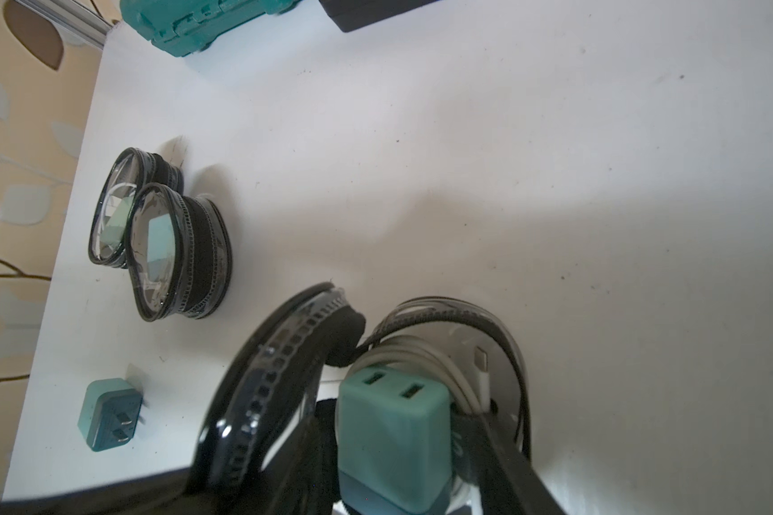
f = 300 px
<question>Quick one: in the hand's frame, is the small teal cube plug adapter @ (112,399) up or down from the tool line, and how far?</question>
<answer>116 mm down</answer>
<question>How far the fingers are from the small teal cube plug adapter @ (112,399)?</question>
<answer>279 mm</answer>
